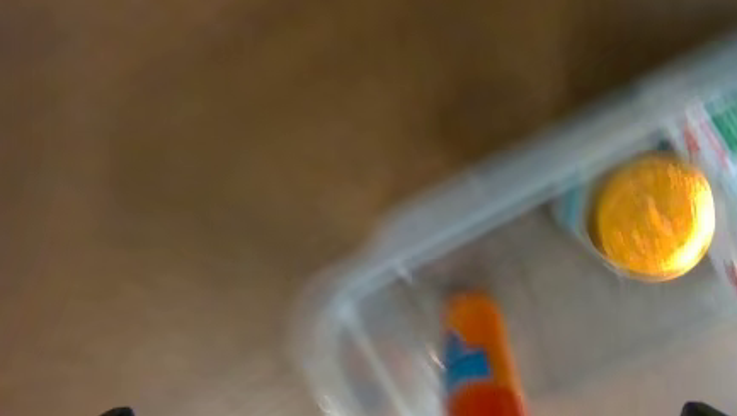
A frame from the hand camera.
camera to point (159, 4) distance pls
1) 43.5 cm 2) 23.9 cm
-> 2) 23.9 cm
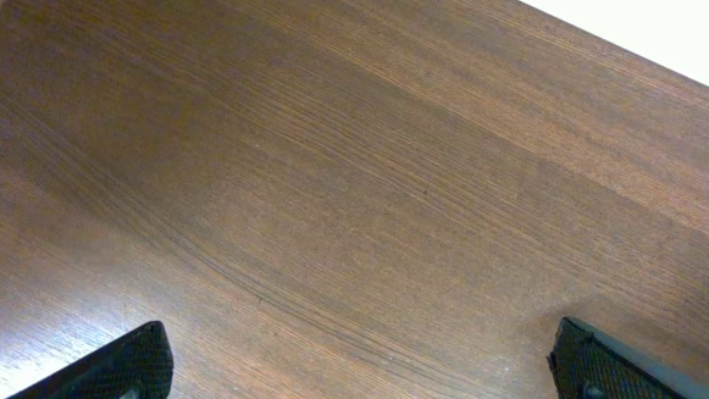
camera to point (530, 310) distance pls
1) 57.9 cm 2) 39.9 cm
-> 2) 39.9 cm
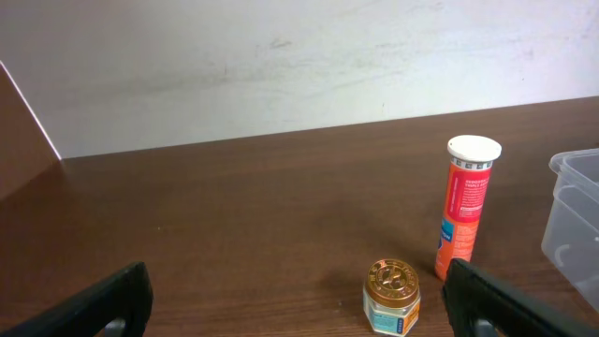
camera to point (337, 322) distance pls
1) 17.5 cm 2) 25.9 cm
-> 2) 25.9 cm
